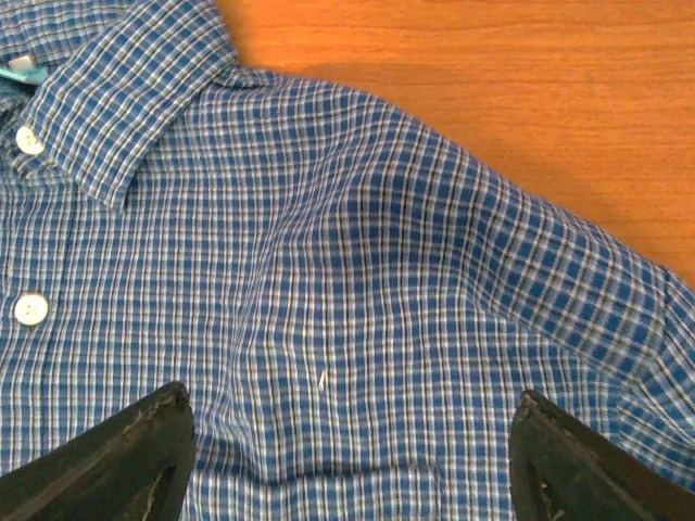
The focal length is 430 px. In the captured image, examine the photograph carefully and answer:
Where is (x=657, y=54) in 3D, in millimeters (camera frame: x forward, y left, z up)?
(172, -127, 83)

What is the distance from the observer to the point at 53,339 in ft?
0.615

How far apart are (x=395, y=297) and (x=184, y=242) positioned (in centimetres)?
9.4

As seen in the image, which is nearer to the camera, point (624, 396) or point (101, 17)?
point (624, 396)

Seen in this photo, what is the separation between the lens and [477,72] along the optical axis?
18.0 centimetres

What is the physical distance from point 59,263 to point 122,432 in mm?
161

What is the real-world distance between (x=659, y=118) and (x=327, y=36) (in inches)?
5.65

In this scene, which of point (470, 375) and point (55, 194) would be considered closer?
point (470, 375)

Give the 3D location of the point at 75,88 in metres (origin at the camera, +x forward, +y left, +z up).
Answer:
(0.177, 0.115, 0.072)

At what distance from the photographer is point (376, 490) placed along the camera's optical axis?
0.164 m

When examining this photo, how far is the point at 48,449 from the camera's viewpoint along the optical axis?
0.181m

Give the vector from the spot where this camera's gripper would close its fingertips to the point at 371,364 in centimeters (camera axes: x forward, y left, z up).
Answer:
(7.4, -0.8, -1.0)

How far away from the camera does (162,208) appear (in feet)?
0.610

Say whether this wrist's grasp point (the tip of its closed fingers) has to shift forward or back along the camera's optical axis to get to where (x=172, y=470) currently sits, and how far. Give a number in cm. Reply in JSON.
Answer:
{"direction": "back", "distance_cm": 2.1}

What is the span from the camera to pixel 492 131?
0.176m

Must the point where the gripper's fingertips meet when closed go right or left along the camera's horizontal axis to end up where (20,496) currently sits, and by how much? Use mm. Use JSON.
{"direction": "left", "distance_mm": 41}

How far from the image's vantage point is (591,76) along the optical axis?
17.4 centimetres

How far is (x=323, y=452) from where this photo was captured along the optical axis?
16.8 centimetres

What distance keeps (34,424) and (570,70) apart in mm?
276

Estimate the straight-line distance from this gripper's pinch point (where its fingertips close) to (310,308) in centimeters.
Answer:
7.8

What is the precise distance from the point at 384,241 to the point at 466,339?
5.0 centimetres

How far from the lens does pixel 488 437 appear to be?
16.0cm

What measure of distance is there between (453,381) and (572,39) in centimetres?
15.0

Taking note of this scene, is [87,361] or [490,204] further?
[87,361]

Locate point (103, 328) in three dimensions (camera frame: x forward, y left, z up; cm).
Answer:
(18.5, 10.7, -3.1)
